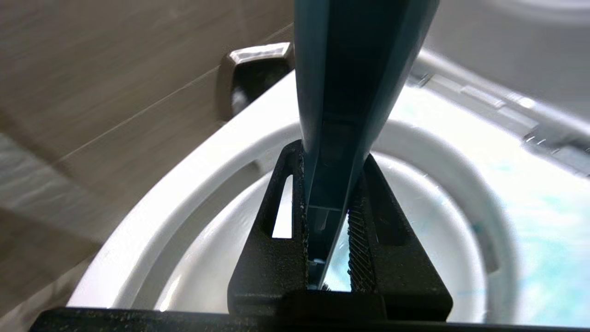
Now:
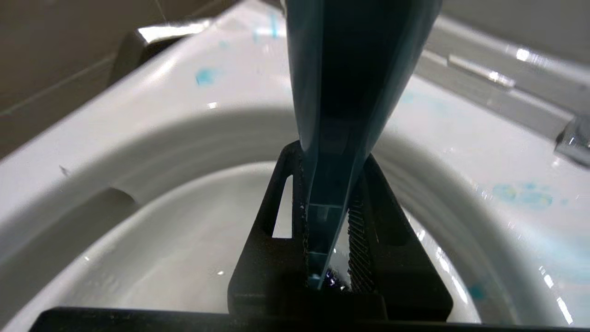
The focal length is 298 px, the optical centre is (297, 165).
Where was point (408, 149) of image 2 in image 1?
[437, 141]
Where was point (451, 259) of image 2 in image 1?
[462, 211]
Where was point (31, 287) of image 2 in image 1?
[210, 215]
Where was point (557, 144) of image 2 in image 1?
[524, 139]
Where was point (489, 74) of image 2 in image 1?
[487, 99]
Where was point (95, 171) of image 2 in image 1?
[251, 149]
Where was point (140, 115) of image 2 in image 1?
[275, 117]
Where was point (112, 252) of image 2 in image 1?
[246, 202]
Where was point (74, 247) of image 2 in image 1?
[231, 194]
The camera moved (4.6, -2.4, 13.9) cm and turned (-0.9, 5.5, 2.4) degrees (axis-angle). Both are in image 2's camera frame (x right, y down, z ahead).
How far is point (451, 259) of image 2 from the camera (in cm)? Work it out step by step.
Same point in image 1: (462, 211)
Lens distortion: small
Corrected for the turn = (462, 211) rotated by (0.9, -5.5, -2.4) degrees = (428, 198)
Parallax in y = 198 - 259 = -61 px
Pixels from centre = 198 - 165 = 33 px
Depth = (focal length × move down - pixels from centre × move ahead) / parallax = (298 × (-2.4) - 33 × 13.9) / (-61) = (-715.2 - 458.7) / (-61) = -1173.9 / (-61) = 19.2 cm
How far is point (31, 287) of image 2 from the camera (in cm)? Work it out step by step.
Same point in image 1: (210, 215)
Lens distortion: small
Corrected for the turn = (210, 215) rotated by (0.9, -5.5, -2.4) degrees = (180, 216)
Parallax in x = 180 - 31 = 149 px
Pixels from centre = 180 - 297 = -117 px
Depth = (focal length × move right - pixels from centre × move ahead) / parallax = (298 × 4.6 - (-117) × 13.9) / 149 = (1370.8 - (-1626.3)) / 149 = 2997.1 / 149 = 20.1 cm
